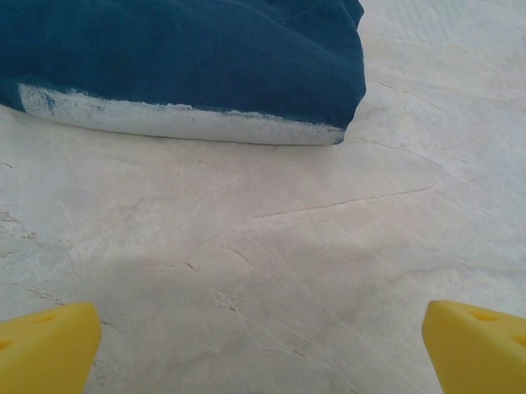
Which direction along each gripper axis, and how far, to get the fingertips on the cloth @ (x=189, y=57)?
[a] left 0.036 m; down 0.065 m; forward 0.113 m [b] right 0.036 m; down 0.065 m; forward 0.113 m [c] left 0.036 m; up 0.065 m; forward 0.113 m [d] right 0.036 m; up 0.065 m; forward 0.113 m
c

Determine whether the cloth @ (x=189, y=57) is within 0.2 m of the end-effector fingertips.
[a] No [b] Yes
b

